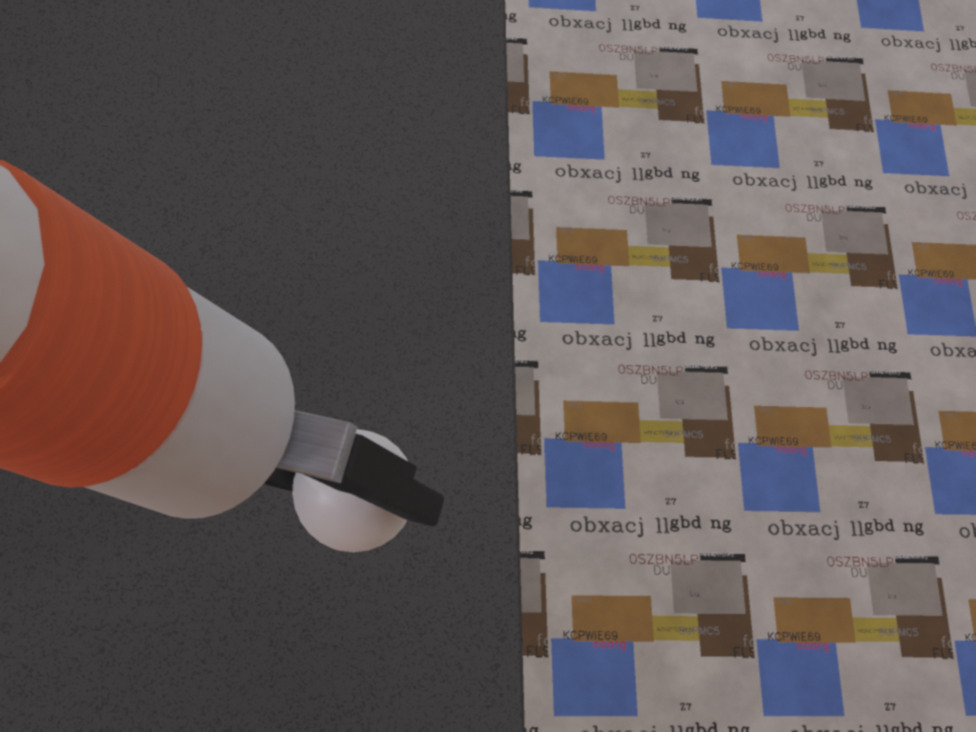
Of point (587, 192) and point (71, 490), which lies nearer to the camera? point (71, 490)
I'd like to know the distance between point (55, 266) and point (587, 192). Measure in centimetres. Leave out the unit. 130.0
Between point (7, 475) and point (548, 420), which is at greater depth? point (548, 420)
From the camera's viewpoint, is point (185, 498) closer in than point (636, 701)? Yes.
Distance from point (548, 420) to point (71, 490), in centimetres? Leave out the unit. 83.8
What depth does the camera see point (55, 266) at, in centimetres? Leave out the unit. 26.6
